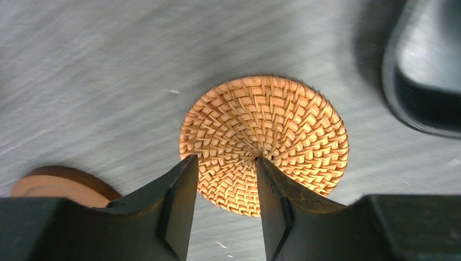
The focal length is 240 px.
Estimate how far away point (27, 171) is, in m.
0.193
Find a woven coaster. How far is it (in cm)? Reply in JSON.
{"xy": [261, 116], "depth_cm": 13.7}
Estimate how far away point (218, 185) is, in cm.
16.4
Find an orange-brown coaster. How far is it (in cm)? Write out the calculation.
Position in the image: (53, 180)
Edges: (20, 179), (117, 192)
Span in the image = sqrt((117 - 20)**2 + (192 - 179)**2) = 98 px
True span ~ 7.4 cm
Depth = focal length * true span / span in the image = 240 * 7.4 / 98 = 18.1 cm
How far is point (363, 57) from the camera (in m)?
0.118
